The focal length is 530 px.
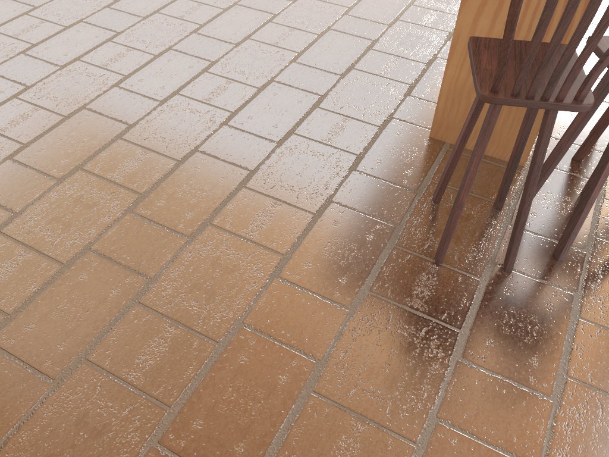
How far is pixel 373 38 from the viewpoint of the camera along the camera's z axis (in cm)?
379

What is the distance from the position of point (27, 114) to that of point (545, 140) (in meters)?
2.78

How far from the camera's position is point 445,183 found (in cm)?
251

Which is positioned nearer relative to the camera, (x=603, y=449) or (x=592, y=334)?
(x=603, y=449)

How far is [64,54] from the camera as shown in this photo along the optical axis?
3.56 meters

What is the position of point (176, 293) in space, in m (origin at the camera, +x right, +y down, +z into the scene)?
(-0.54, 0.27, 2.23)

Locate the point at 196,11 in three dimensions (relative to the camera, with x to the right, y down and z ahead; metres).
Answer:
(-0.83, -1.67, 4.05)

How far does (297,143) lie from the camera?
2.94m

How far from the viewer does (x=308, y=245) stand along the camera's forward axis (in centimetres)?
242

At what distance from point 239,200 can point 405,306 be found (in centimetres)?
97

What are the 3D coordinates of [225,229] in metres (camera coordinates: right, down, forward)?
(-0.37, 0.00, 2.48)

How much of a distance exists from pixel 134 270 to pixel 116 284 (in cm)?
10

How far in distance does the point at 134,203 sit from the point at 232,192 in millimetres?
481

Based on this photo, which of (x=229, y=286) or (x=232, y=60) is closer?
(x=229, y=286)

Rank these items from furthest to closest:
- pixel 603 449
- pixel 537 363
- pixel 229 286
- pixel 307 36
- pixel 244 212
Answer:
pixel 307 36 → pixel 244 212 → pixel 229 286 → pixel 537 363 → pixel 603 449

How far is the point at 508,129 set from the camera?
2.74m

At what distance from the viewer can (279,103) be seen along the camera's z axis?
3.21m

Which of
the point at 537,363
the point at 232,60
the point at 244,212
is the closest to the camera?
the point at 537,363

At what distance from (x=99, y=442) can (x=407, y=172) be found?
189 cm

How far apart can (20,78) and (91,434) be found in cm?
249

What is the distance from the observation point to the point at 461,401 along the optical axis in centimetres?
192

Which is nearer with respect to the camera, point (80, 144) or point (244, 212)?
point (244, 212)

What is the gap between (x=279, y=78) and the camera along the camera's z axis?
340 centimetres
